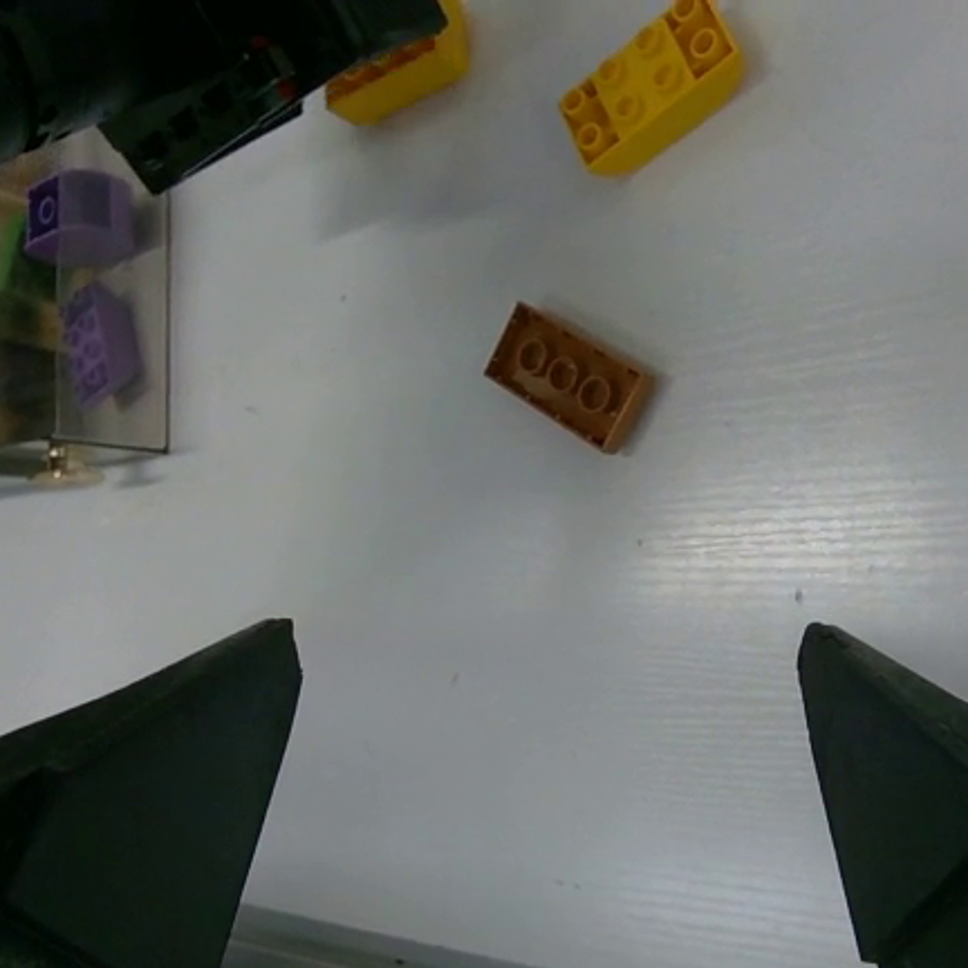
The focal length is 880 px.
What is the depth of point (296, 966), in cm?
40.8
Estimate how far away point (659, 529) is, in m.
0.31
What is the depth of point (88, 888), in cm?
8.8
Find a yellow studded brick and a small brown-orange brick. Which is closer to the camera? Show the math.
Yellow studded brick: pixel (653, 86), depth: about 29.4 cm
Small brown-orange brick: pixel (565, 373), depth: about 32.5 cm
Compare the depths: 29.4 < 32.5
Closer to the camera: yellow studded brick
